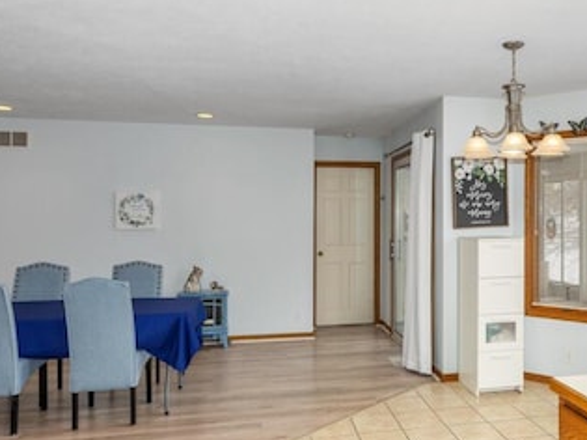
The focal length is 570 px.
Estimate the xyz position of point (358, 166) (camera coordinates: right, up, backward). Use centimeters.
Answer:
(87, 69, -733)

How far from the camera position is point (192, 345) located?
14.4ft

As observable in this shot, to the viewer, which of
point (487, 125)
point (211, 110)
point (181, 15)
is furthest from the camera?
point (211, 110)

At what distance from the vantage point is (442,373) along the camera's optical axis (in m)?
4.78

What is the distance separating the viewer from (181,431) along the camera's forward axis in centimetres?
396

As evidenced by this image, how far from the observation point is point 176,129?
648cm

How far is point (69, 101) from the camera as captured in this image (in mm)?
5399

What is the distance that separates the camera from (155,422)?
13.6 ft

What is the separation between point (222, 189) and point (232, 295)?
119cm

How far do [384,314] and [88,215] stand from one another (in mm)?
3602

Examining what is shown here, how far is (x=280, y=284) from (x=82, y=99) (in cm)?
277

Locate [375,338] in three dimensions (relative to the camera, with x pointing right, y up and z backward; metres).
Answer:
(0.98, -1.39, -6.59)

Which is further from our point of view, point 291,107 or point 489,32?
point 291,107

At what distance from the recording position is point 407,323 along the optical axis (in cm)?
510

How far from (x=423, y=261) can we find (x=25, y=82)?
11.5 ft

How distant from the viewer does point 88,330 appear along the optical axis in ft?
13.0

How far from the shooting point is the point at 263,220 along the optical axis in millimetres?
6587

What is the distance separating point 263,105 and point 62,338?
99.5 inches

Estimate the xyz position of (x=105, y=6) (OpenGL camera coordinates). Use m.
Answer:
(-0.89, 1.03, -2.93)

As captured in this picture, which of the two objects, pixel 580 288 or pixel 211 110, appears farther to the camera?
pixel 211 110

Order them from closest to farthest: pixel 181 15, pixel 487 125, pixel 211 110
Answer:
pixel 181 15 < pixel 487 125 < pixel 211 110

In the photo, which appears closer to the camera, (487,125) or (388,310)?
(487,125)

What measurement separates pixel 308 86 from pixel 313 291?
10.2ft
